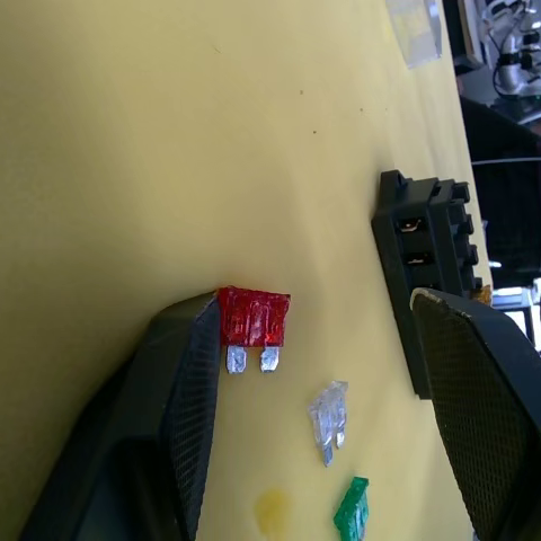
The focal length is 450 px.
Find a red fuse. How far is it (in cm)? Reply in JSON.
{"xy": [254, 319], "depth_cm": 9.8}
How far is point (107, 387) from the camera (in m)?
0.07
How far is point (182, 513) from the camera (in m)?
0.06
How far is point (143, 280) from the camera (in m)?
0.07
